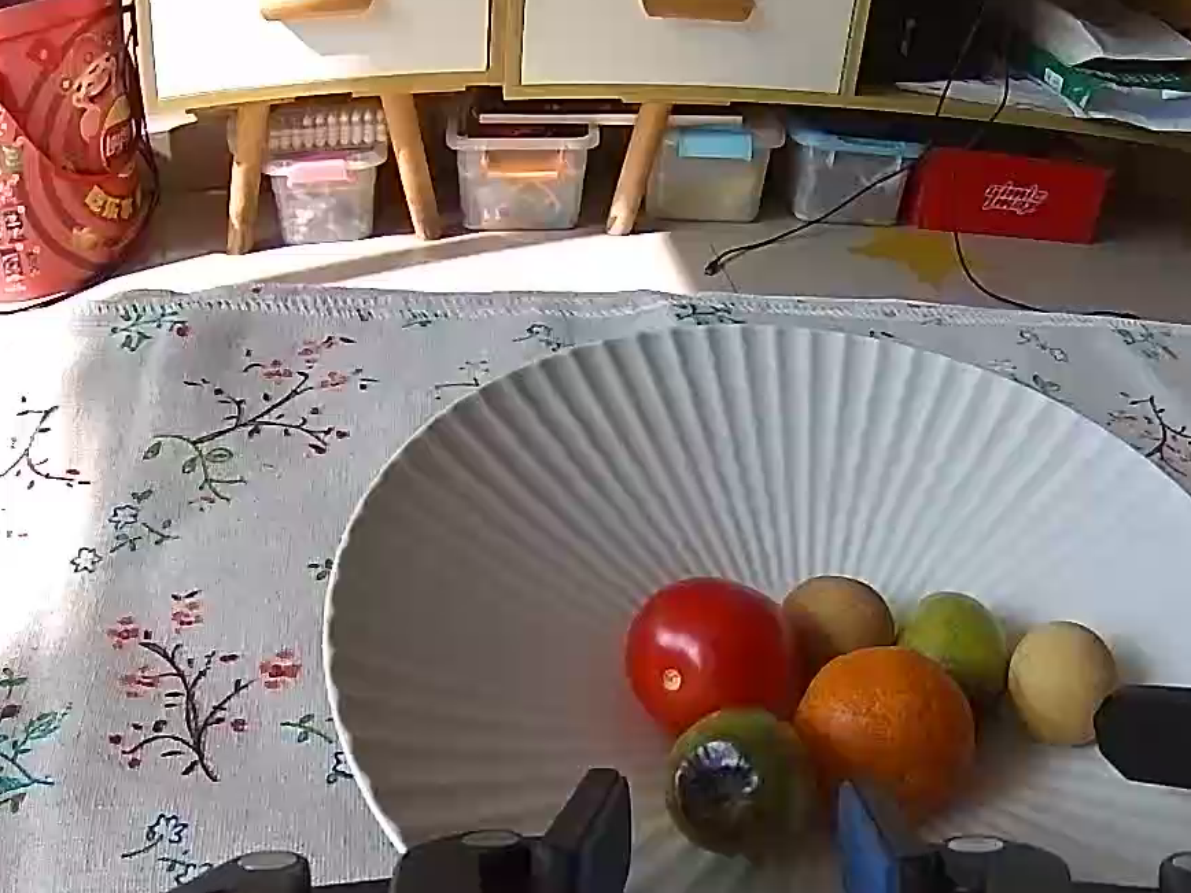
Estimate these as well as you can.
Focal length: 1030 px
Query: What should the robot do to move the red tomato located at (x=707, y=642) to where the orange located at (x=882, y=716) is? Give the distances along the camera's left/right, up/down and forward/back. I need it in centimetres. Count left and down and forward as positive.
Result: -3.3, 1.3, -1.2
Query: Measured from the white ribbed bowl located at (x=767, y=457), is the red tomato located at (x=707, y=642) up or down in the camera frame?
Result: down
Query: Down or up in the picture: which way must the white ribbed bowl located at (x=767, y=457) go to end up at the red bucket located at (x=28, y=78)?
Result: up
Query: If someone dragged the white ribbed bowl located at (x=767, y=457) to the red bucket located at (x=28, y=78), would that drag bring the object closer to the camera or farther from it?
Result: farther
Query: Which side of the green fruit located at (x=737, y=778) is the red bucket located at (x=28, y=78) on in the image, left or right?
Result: left
